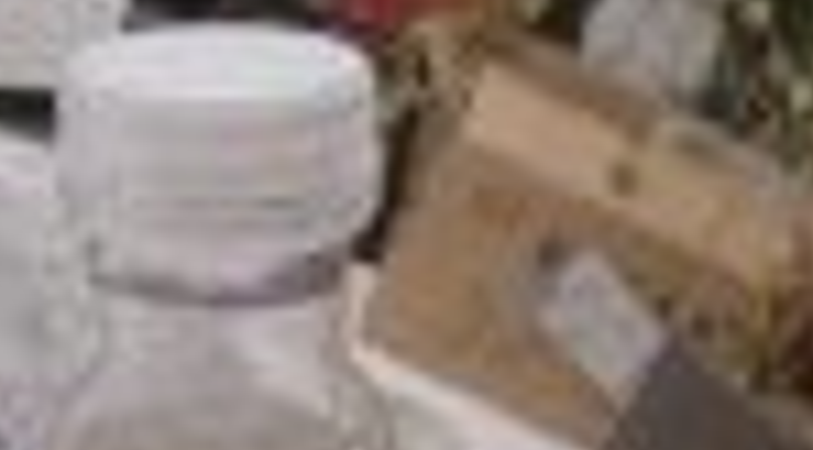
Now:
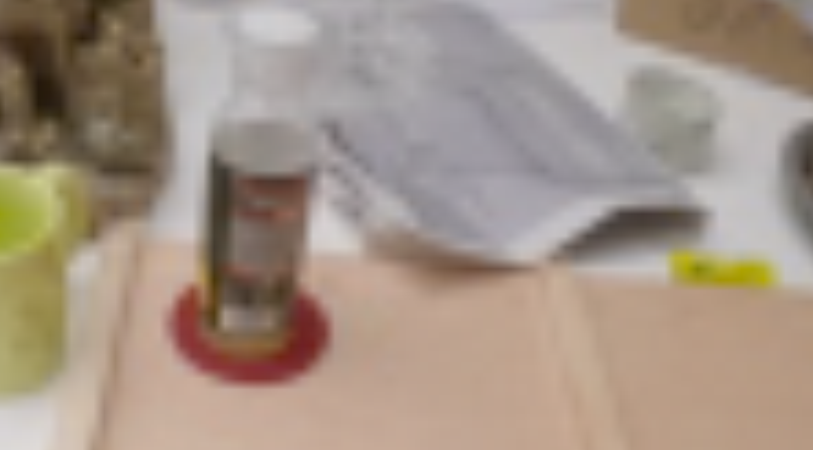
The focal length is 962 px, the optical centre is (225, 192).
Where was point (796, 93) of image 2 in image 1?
[560, 444]
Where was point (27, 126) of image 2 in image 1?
out of view
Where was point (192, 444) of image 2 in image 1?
out of view
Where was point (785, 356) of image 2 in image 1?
out of view
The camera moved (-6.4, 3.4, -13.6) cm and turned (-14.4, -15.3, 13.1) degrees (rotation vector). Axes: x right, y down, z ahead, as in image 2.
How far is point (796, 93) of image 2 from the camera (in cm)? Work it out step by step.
Match in image 1: (560, 444)
Lens distortion: too large to triangulate
Depth by eye ~ 87.9 cm
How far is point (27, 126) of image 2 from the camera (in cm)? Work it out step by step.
Match in image 1: out of view, so can't triangulate
Depth by eye ~ 59.6 cm
